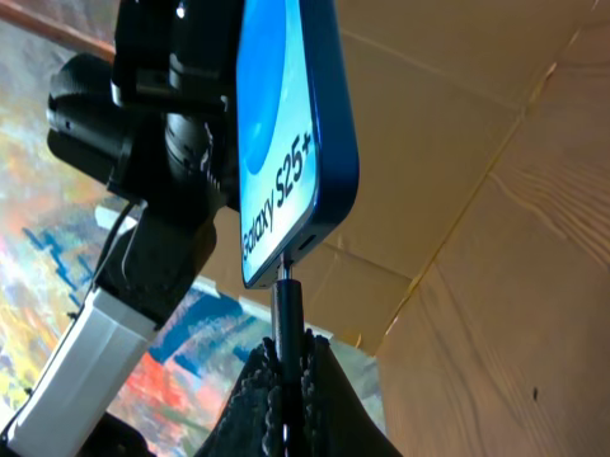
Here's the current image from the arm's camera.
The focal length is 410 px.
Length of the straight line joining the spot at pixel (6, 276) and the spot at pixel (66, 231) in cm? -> about 23.5 centimeters
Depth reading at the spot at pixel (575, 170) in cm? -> about 55.5 centimeters
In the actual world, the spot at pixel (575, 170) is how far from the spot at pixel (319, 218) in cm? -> about 59.9 centimeters
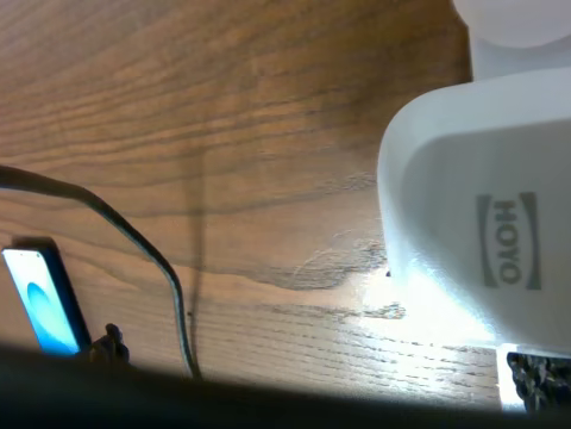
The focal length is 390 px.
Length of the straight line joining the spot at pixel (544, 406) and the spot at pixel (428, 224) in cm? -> about 4.5 centimeters
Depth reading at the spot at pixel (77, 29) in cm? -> about 19.4 centimeters
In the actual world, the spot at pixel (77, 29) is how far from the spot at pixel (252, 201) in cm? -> about 12.7 centimeters
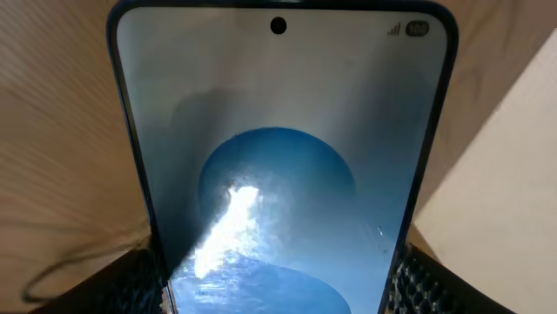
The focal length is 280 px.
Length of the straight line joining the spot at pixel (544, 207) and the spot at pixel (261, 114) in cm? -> about 55.6 centimeters
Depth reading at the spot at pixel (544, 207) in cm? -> about 43.3 centimeters
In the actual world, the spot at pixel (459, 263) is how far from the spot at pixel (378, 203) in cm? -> about 90.7 centimeters
